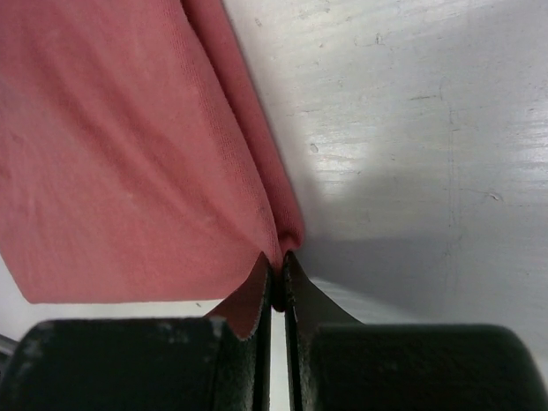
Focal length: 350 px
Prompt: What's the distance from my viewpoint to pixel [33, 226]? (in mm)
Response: Approximately 252 mm

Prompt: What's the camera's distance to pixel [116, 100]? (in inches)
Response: Approximately 6.0 in

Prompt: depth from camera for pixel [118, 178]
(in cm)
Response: Approximately 17.2 cm

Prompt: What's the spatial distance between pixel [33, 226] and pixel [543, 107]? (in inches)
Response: Approximately 11.7 in

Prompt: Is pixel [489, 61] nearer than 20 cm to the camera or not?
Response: Yes

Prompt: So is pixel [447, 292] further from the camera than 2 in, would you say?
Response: Yes

